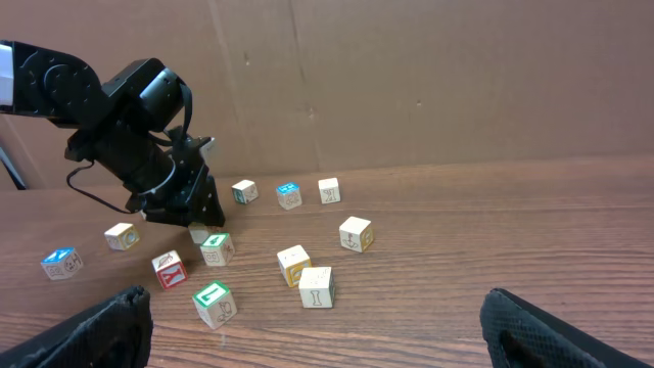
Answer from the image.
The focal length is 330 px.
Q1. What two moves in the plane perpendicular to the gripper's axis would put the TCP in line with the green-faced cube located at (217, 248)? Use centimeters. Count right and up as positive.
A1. [-13.7, -17.8]

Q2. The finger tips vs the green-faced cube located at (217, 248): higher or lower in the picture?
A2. lower

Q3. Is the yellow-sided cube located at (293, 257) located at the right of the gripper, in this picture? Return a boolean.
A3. false

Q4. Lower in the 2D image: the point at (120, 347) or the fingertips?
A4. the point at (120, 347)

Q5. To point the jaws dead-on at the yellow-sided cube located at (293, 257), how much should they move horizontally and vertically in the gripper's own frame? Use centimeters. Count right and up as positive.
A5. [-3.6, -16.0]

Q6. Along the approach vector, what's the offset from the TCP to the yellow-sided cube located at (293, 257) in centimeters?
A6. 23.3

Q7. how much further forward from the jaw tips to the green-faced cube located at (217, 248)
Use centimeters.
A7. 27.2

